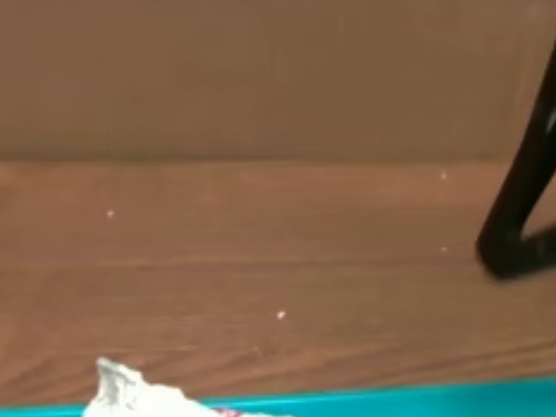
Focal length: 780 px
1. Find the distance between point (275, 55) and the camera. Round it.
about 60 centimeters
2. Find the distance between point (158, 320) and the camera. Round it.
about 42 centimeters
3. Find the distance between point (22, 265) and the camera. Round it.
about 46 centimeters
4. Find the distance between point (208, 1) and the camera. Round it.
about 57 centimeters
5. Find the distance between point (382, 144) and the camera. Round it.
about 65 centimeters
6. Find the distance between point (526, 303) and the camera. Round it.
about 47 centimeters
